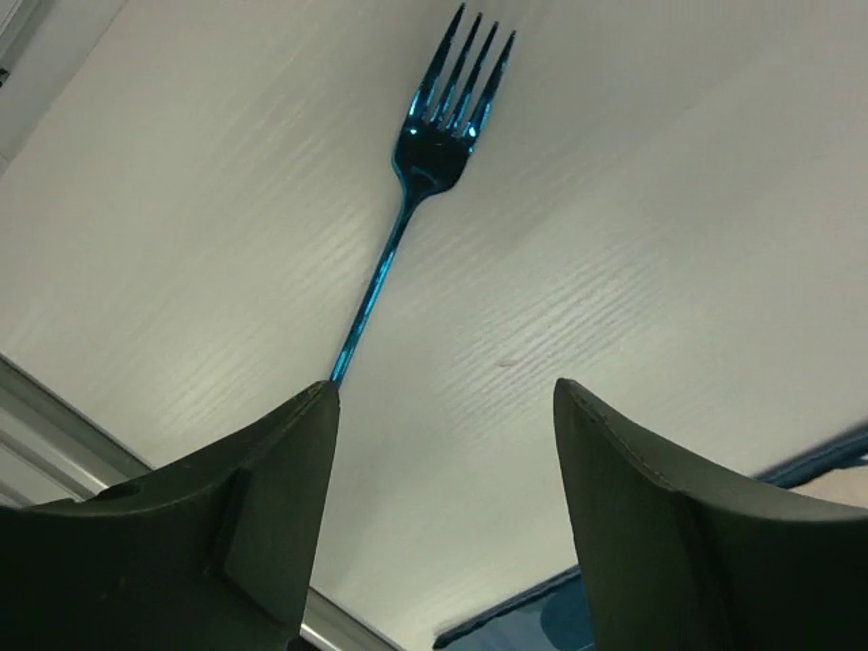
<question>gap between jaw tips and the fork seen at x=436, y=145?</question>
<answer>8.0cm</answer>
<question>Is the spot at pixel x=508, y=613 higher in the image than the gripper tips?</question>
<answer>no</answer>
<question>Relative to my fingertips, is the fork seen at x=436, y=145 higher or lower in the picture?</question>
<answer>higher</answer>
